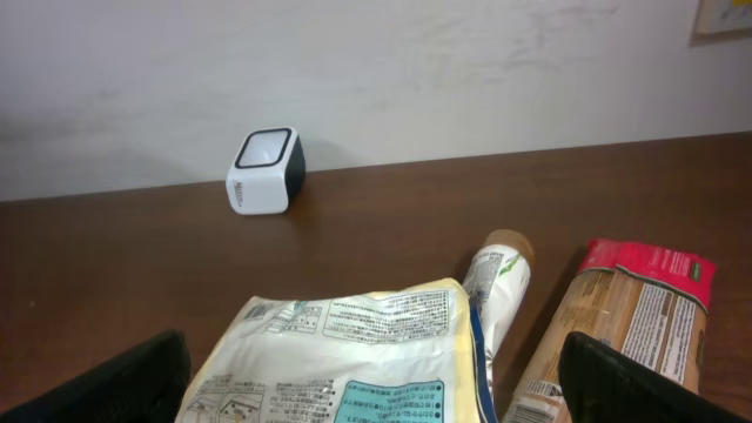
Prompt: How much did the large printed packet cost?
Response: Can't tell from the photo.

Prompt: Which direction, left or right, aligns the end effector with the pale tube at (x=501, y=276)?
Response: right

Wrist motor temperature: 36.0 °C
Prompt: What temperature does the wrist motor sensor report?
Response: 36.0 °C

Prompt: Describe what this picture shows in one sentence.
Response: A dark brown table against a pale wall holds a small white and black cube-like object, a large printed packet, a white tube with a tan end, and a brown package with a red end, with dark gripper fingers at the bottom edge.

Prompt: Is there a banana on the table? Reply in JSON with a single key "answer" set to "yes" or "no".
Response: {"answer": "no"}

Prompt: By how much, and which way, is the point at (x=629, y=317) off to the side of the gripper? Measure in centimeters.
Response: right: 17.6

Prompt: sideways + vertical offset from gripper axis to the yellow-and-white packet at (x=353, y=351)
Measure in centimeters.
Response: left: 1.3 / down: 11.4

